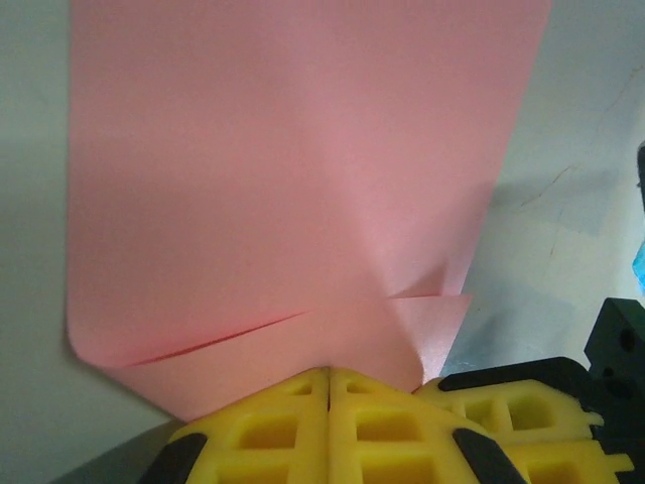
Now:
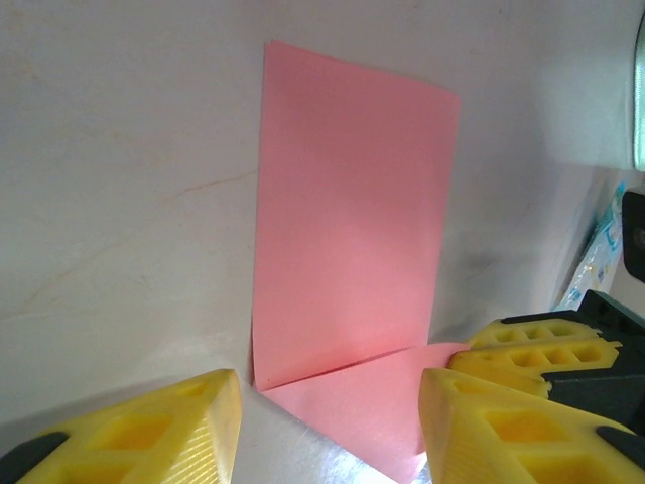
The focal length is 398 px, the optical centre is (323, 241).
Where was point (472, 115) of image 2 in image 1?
out of view
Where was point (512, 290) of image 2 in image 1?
[596, 213]
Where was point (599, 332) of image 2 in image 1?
moved
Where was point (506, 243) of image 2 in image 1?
[590, 138]
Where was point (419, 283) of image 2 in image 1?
[429, 218]
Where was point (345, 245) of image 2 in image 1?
[217, 151]
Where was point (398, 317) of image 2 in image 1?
[390, 281]
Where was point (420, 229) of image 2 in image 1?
[422, 112]
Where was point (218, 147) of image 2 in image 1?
out of view
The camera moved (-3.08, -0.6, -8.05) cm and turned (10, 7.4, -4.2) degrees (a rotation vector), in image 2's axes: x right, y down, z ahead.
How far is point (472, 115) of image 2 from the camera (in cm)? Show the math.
Match in image 1: out of view, so can't triangulate
Depth ≈ 18.0 cm
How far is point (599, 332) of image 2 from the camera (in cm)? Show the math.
Match in image 1: it moved, so can't triangulate
Depth ≈ 17.0 cm
